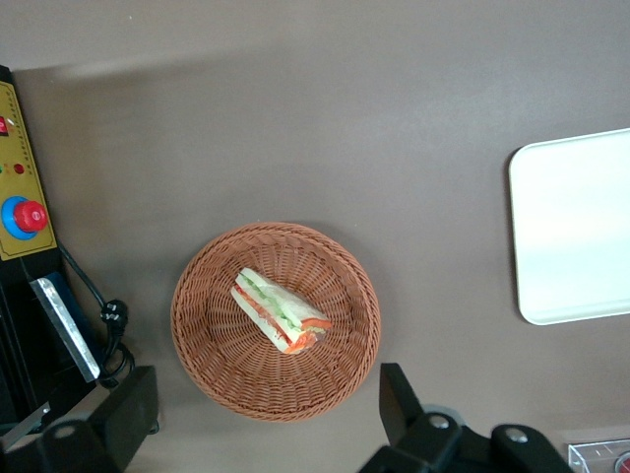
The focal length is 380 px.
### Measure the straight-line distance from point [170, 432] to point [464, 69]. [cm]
71.0 cm.

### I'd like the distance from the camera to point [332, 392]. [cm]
55.9 cm.

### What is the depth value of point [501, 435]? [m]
0.098 m.

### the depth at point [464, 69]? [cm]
51.9 cm.

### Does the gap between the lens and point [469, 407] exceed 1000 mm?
No.

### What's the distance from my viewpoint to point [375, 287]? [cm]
57.4 cm.

